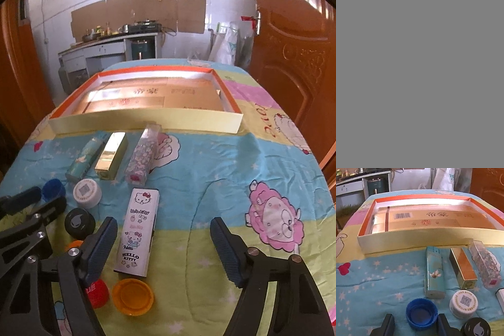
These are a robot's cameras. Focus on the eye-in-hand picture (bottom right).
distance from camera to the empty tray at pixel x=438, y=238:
202mm
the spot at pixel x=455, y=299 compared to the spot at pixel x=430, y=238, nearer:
the spot at pixel x=455, y=299
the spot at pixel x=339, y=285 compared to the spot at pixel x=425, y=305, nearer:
the spot at pixel x=425, y=305
